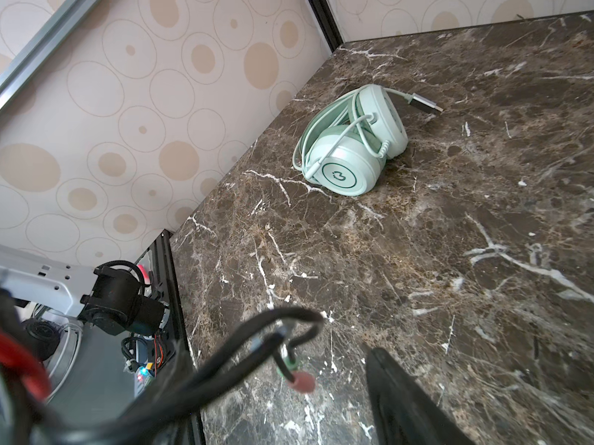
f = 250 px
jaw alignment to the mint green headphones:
3.8 in to the right / 1.4 in up.
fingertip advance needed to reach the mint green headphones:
10.2 in.
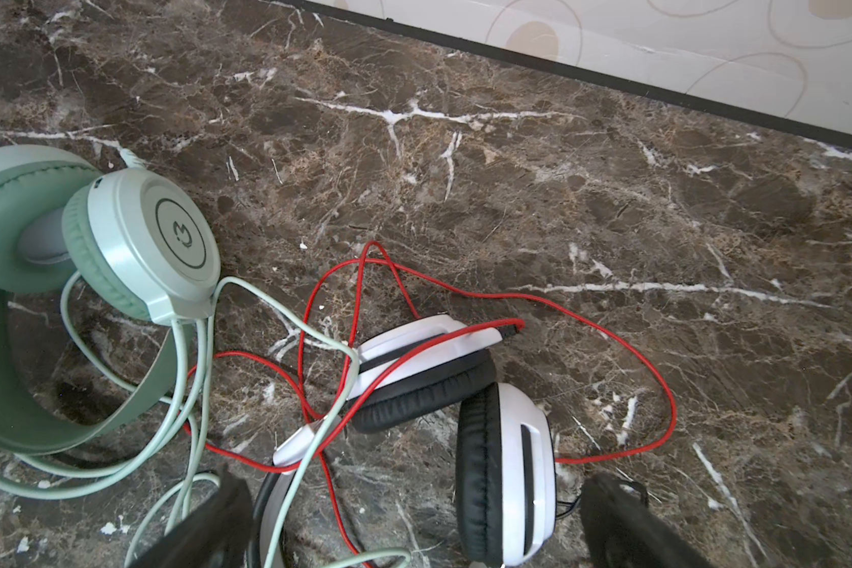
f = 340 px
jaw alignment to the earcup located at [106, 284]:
7.1 in to the left / 0.2 in up.
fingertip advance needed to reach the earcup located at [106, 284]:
4.8 in.
